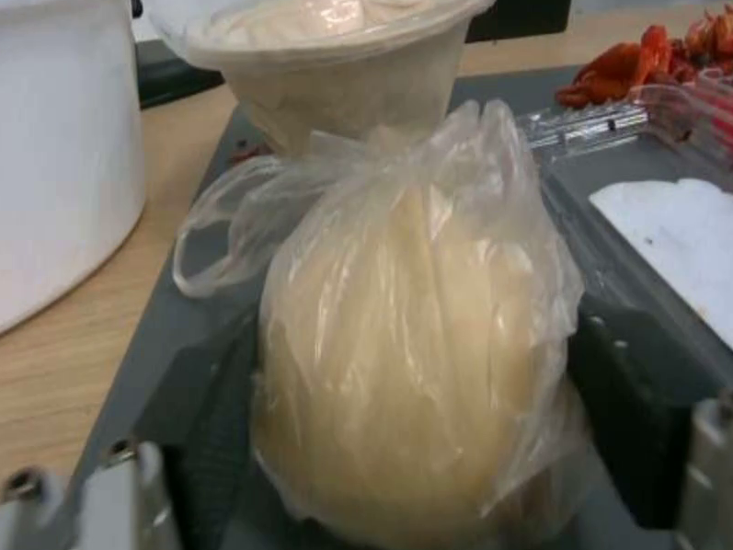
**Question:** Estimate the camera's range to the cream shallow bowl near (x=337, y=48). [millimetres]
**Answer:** 159

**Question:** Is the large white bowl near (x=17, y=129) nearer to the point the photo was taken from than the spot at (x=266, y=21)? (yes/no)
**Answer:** Yes

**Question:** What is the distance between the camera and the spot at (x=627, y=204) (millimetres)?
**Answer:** 197

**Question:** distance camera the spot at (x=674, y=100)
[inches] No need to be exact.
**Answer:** 9

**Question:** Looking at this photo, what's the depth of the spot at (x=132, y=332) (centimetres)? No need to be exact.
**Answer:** 17

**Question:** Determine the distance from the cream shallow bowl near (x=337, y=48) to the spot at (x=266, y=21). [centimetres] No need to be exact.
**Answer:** 14

